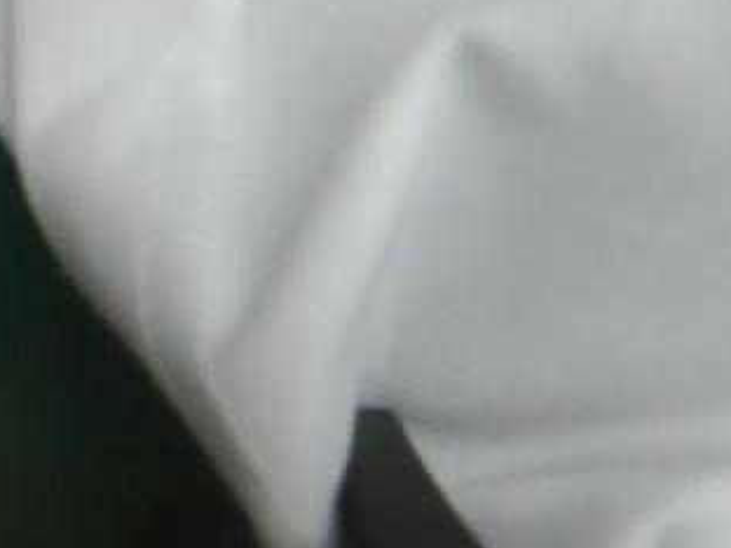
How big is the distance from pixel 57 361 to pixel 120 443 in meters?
0.01

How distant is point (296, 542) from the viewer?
0.341 feet

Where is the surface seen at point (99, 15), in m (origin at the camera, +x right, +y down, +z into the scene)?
(-0.024, -0.023, 0.101)

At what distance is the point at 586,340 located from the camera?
11.6 centimetres

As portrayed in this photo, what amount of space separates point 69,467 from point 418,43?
0.173 ft

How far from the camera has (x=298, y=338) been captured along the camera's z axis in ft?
0.36

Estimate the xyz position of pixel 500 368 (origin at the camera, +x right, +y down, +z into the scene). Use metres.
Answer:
(0.013, 0.009, 0.116)

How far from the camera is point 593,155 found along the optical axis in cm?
11.0

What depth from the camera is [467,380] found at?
117 mm

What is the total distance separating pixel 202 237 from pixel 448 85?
0.03 metres

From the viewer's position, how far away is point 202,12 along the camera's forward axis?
10.4 centimetres

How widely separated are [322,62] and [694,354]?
47 mm

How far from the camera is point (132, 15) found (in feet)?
0.34

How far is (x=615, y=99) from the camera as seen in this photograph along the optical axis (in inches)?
4.28

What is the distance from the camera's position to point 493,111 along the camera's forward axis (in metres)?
0.11

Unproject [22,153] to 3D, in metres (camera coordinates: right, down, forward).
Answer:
(-0.031, -0.011, 0.102)

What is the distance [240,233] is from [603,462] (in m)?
0.04
